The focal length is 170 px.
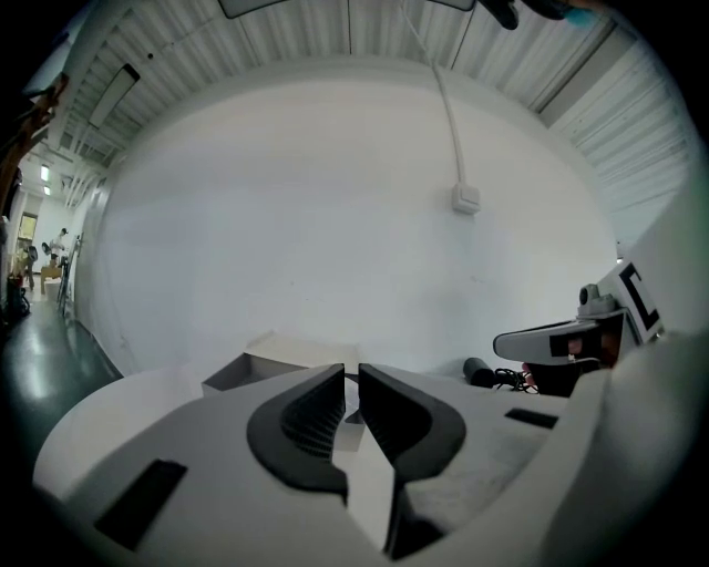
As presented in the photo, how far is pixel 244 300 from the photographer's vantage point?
1.619ft

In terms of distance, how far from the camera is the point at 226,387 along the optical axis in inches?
8.94

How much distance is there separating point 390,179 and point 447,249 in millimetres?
297

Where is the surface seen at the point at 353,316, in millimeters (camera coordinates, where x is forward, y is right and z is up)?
(483, -2, -97)

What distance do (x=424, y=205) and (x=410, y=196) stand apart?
56mm

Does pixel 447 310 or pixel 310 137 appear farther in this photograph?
pixel 310 137

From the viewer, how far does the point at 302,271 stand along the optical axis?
1.620 feet

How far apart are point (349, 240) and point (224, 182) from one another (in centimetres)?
59.5

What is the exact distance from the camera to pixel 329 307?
0.486 meters

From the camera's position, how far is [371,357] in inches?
18.66

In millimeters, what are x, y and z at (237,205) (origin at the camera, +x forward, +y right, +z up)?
(514, -433, 288)

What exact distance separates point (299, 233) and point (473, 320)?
2.058 ft

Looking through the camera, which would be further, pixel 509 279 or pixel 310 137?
pixel 310 137

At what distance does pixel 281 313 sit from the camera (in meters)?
0.488

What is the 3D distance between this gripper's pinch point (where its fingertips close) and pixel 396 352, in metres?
0.413

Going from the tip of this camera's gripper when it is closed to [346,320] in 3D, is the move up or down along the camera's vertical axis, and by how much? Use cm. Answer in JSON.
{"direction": "down", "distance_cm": 5.7}

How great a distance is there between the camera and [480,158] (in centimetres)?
50.6

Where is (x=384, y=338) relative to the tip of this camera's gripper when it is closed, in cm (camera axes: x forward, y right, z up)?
(36.7, 8.2, -11.1)

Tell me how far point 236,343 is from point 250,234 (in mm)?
379

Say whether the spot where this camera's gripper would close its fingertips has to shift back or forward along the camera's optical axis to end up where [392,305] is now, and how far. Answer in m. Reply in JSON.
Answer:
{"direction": "forward", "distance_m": 0.372}

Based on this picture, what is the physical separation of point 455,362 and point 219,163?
122.8cm

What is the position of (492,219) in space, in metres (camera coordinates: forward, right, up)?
(0.491, 0.505, 0.232)

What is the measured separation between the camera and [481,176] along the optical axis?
0.501 meters

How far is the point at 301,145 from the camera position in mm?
522
